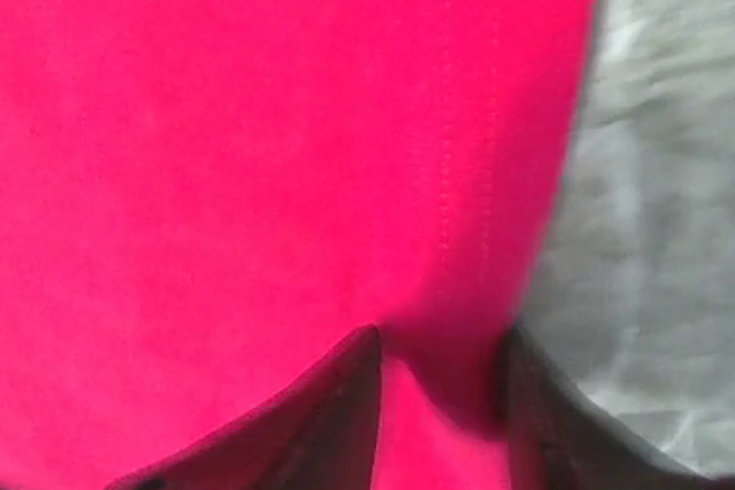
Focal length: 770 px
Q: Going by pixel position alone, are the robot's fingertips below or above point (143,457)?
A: above
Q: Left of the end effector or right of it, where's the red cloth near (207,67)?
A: left
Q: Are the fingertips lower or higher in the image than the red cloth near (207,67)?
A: lower
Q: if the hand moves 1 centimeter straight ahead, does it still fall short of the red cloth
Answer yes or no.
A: yes
